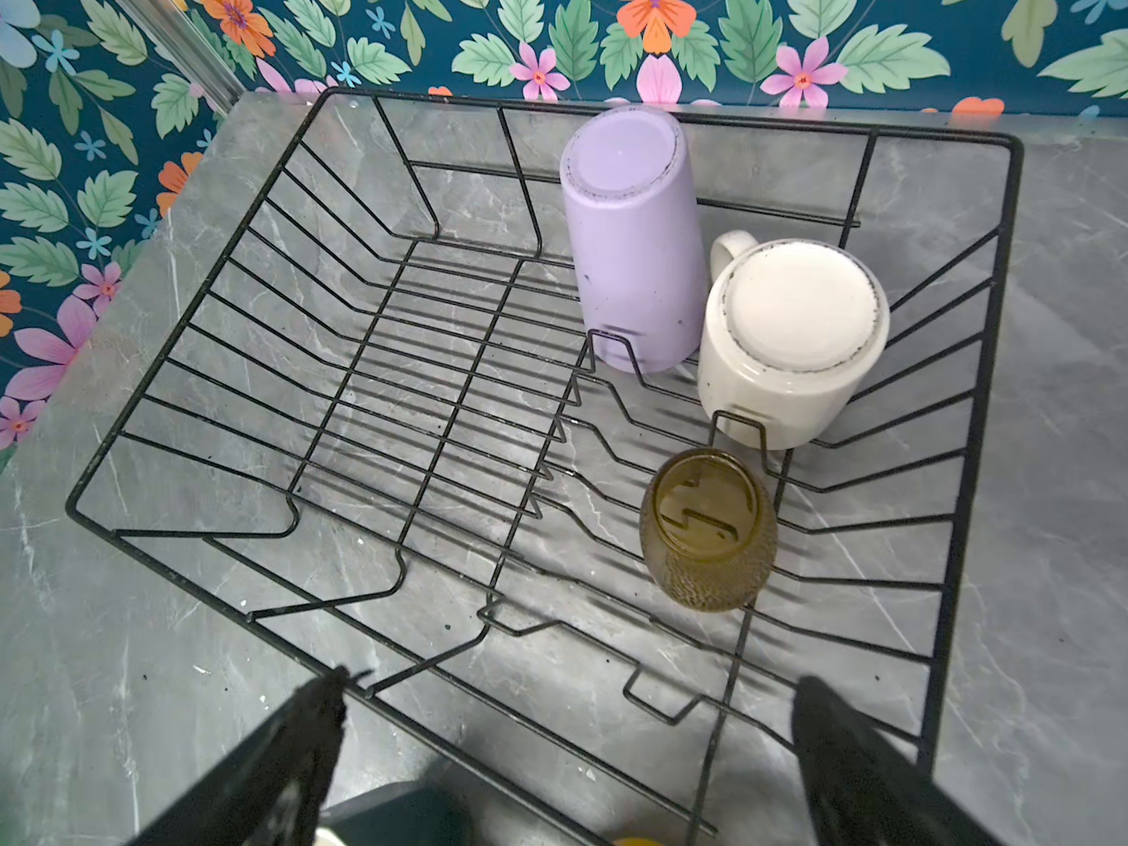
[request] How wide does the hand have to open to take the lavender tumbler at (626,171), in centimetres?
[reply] Around 6.5 centimetres.
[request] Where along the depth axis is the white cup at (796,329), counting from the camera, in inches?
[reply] Around 9.0 inches.
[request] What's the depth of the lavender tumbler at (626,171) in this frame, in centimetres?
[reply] Around 22.4 centimetres.
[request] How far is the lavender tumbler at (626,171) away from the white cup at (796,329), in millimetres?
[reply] Around 105 millimetres.
